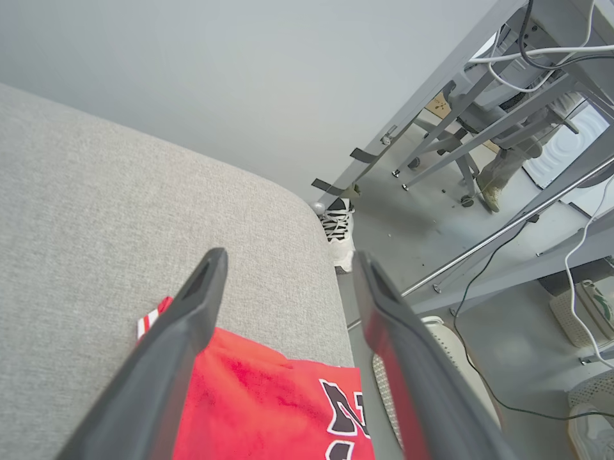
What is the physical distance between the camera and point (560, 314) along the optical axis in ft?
5.647

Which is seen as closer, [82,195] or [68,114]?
[82,195]

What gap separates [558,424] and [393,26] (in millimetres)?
1538

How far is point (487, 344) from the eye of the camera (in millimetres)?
1301

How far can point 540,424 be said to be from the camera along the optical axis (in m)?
1.179

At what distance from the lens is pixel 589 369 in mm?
1594

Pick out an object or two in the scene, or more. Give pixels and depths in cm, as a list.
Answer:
- sneaker [339,229]: 91.3 cm

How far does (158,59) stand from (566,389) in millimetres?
1878

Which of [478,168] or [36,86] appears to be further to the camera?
[478,168]

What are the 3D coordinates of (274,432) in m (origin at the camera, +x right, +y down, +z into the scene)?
(-0.022, 0.141, 0.215)

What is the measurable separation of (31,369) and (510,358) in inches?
62.13

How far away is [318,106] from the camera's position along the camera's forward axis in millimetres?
502

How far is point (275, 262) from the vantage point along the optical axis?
34.1 cm

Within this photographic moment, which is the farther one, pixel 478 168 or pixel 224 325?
pixel 478 168

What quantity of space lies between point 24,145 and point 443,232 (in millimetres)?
1746

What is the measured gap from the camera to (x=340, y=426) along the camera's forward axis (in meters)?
0.248

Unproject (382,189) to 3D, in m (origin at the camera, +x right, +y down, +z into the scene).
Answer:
(0.382, -0.210, 1.658)

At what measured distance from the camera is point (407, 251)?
4.701 ft
